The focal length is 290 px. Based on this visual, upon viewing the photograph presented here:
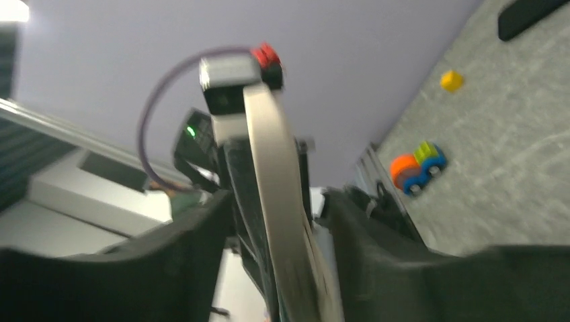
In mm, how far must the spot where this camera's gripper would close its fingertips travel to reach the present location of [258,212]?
54

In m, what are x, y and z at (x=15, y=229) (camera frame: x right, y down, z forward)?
(-2.643, 0.669, 2.779)

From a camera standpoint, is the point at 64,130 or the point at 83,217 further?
the point at 83,217

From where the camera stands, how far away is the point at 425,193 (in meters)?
0.505

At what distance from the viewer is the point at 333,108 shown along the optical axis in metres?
0.727

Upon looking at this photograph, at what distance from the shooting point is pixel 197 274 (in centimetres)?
9.8

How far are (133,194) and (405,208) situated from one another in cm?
343.3

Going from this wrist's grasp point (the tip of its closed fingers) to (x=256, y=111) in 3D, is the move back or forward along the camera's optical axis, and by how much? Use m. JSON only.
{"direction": "back", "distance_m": 0.049}

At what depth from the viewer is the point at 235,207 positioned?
224 millimetres

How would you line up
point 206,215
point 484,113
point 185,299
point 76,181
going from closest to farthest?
point 185,299 < point 206,215 < point 484,113 < point 76,181

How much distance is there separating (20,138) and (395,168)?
3586 mm

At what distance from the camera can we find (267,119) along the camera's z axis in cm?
9.8

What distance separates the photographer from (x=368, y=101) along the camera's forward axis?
718 mm

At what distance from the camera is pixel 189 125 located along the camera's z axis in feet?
0.945

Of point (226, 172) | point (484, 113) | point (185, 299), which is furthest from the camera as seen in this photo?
point (484, 113)

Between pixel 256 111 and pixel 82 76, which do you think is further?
pixel 82 76

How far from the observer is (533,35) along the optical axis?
0.426 m

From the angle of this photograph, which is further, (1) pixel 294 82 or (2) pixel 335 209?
(1) pixel 294 82

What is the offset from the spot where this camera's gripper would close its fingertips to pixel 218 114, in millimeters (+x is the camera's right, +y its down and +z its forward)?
(-49, -54, 75)

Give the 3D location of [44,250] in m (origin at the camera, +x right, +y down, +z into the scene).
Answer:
(-2.316, 0.856, 2.712)

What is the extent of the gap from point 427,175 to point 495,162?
116mm

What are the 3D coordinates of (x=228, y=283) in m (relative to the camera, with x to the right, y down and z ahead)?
(-0.600, 1.197, 2.806)

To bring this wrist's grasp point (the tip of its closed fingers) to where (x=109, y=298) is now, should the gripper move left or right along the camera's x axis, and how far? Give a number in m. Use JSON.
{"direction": "left", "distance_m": 0.028}

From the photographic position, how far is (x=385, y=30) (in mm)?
640

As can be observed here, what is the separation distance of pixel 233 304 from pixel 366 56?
2631mm

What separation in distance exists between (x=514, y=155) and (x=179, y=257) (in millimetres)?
439

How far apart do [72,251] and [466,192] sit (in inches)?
136.81
